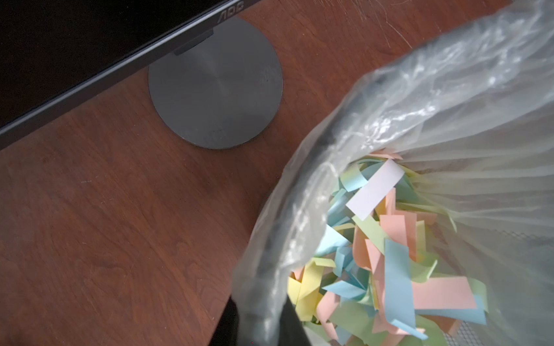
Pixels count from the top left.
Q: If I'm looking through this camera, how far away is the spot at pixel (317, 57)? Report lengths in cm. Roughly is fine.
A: 35 cm.
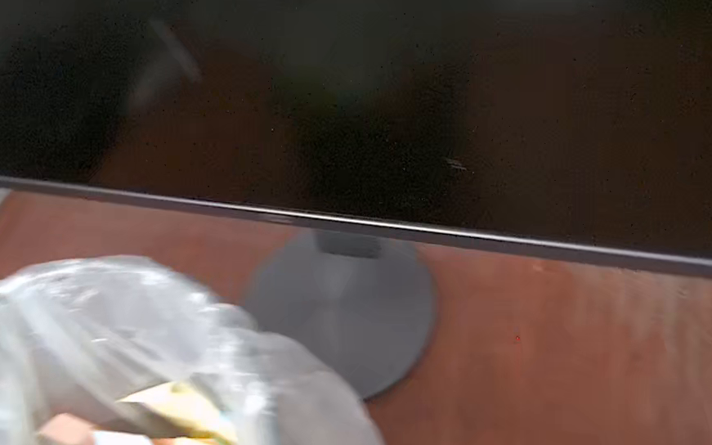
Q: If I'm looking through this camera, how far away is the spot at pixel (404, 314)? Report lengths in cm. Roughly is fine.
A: 52 cm.
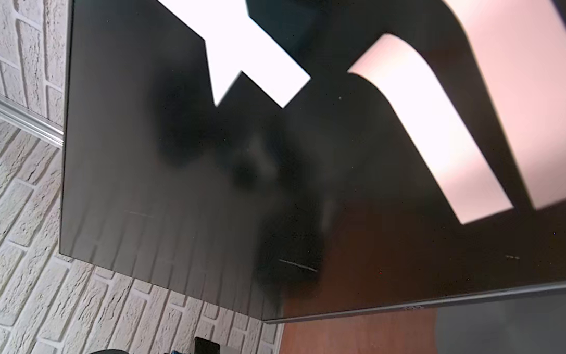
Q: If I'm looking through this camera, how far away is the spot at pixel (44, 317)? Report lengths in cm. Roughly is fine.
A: 68 cm.
